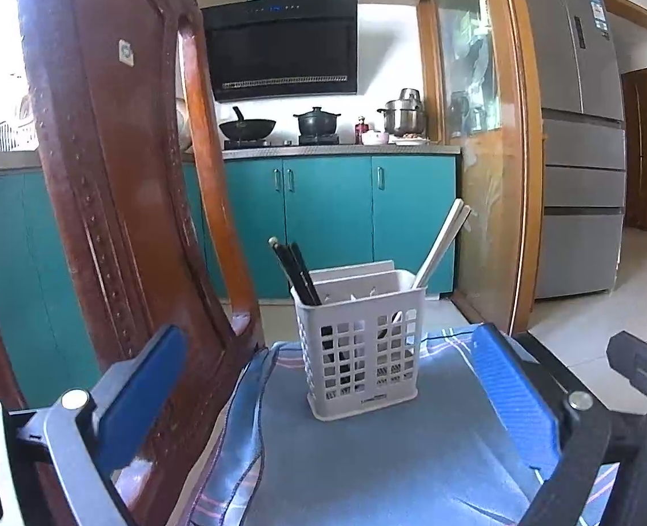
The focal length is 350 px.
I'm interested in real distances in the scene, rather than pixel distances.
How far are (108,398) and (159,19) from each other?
1.276 ft

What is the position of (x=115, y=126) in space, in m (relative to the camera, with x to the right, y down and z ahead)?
(-0.164, -0.103, 0.225)

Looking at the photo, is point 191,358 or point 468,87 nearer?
point 191,358

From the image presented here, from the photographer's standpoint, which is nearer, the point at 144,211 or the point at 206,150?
the point at 144,211

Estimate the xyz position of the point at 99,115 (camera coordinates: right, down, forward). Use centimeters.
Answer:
(-16.6, -10.3, 20.3)

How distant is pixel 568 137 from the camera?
4.455 ft

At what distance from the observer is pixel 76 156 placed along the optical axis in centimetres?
18.1

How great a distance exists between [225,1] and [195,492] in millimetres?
2330

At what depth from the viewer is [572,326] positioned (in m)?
1.323

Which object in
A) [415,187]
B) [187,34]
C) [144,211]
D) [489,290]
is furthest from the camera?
[415,187]

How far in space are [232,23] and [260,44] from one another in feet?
0.672

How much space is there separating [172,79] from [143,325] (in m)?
0.250

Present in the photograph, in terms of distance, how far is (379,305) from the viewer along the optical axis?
1.189 ft

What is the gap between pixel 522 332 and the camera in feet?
4.458

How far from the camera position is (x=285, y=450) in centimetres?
32.4

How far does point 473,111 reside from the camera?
4.430 feet

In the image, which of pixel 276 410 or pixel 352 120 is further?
pixel 352 120

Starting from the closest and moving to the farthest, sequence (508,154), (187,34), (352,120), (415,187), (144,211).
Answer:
(144,211) → (187,34) → (508,154) → (415,187) → (352,120)

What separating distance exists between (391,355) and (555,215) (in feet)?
5.054

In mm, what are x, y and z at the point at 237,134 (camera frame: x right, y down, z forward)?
(-452, -660, 1707)

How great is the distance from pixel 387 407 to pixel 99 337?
1.051ft

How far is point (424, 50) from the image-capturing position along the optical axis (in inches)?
72.46

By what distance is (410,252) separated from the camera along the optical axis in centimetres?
170.1
